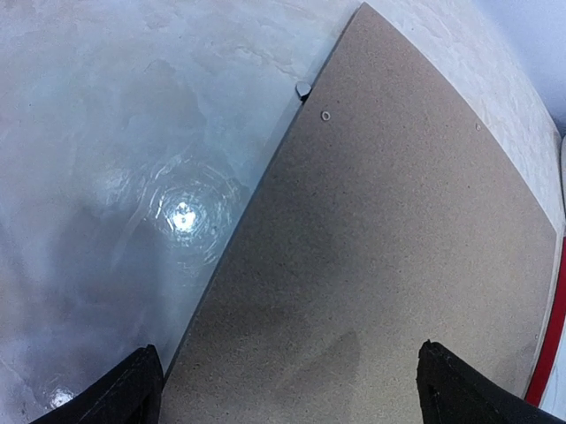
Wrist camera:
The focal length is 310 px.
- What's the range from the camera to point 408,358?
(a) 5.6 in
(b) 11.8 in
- a
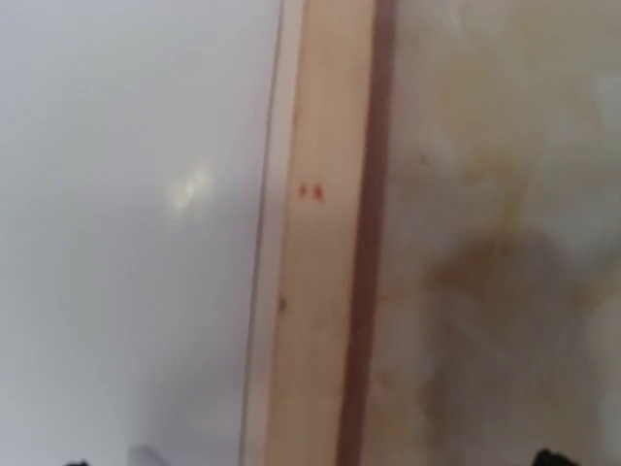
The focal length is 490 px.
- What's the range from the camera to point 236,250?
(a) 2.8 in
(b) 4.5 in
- b
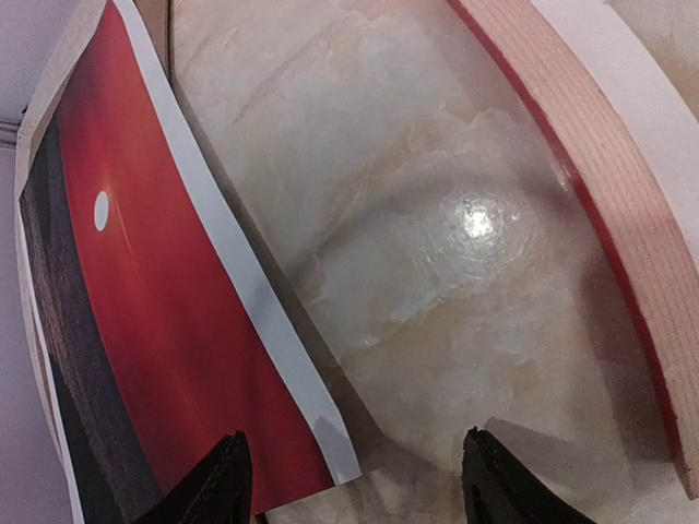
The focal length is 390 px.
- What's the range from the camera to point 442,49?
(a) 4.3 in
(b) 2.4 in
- a
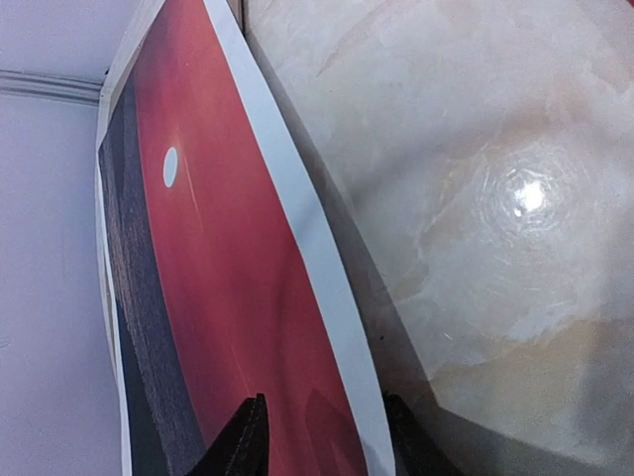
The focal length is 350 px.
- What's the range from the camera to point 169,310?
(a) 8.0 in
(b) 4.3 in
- a
